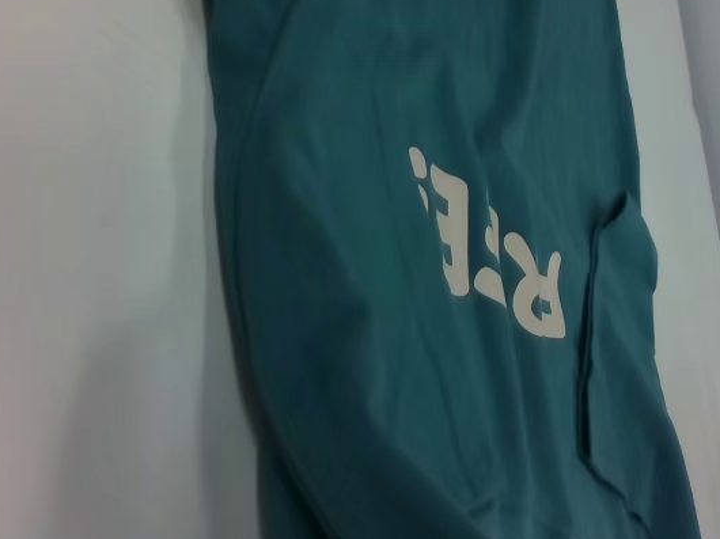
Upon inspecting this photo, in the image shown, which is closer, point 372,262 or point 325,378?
point 325,378

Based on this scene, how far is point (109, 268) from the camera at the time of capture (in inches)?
8.37

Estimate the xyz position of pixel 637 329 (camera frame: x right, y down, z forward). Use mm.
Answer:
(180, 39, 545)

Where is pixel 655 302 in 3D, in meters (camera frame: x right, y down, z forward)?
(0.221, 0.024, 0.630)

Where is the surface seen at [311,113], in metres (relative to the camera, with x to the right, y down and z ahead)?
(-0.016, -0.053, 0.278)

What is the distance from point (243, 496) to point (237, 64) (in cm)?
13.1

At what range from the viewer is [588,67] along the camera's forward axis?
58.4 centimetres

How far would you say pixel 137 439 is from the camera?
21.1cm

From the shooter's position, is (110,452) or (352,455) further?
(352,455)

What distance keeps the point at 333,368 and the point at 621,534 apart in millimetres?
290

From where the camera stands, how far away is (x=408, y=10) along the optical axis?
0.36m

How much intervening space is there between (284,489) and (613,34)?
1.685ft

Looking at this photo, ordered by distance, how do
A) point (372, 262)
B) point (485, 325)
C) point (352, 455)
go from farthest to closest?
point (485, 325) > point (372, 262) > point (352, 455)

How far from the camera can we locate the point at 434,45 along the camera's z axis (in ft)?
1.24

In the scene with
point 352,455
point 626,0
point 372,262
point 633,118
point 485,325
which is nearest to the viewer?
point 352,455

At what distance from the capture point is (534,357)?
0.40 meters

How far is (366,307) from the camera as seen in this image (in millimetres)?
271

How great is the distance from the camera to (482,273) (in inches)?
14.76

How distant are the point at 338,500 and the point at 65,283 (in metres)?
0.11

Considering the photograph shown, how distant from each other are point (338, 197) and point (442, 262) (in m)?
0.08

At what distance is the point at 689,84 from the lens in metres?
0.94
